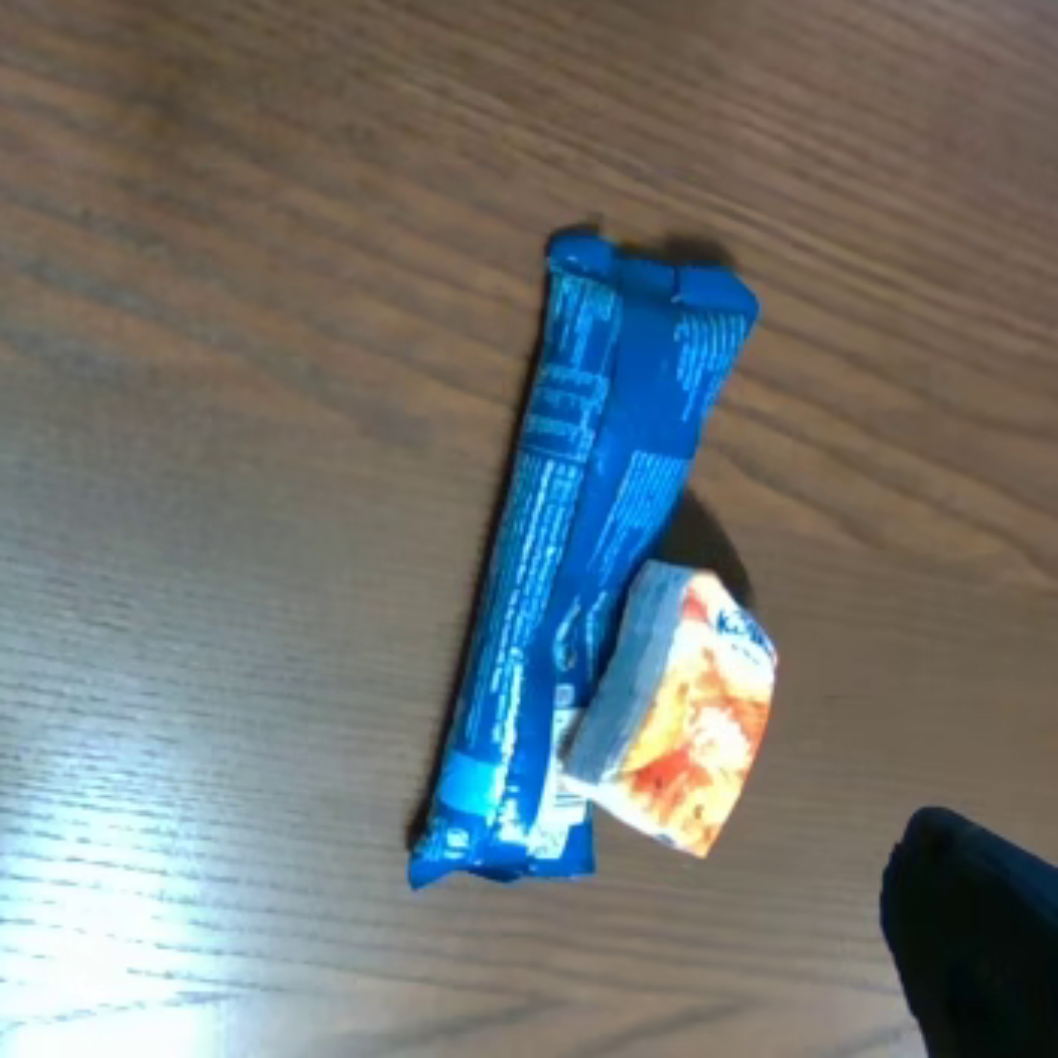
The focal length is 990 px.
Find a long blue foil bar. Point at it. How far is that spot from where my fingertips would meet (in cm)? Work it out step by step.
Where the fingertips would meet: pixel (403, 864), depth ≈ 9.5 cm
Long blue foil bar: pixel (651, 318), depth ≈ 27.1 cm
Forward = object depth - fingertip depth = 27.1 - 9.5 = 17.6 cm
Right of the fingertips ≈ 6.7 cm
Down from the fingertips ≈ -8.8 cm
Distance = sqrt(forward^2 + right^2 + down^2) = sqrt(17.6^2 + 6.7^2 + (-8.8)^2) = 20.8 cm
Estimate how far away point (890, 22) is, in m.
0.296
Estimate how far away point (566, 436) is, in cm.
27.4
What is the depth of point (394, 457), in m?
0.284
